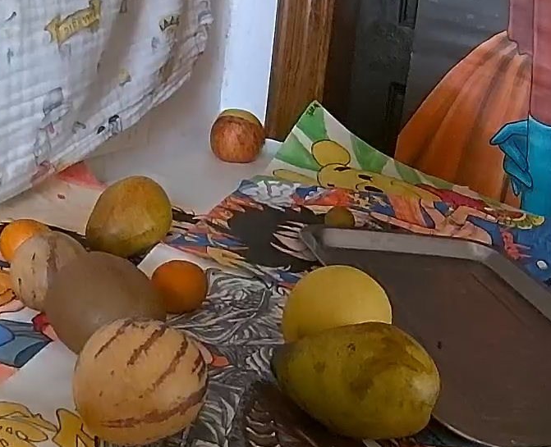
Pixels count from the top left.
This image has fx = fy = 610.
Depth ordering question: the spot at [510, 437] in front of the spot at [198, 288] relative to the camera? yes
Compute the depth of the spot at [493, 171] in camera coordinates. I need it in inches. 39.9
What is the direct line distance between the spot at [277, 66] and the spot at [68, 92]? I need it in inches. 17.2
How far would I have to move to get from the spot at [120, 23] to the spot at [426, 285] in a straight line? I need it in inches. 14.1
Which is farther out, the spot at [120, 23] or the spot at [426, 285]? spot at [120, 23]
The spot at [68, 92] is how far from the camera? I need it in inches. 17.9
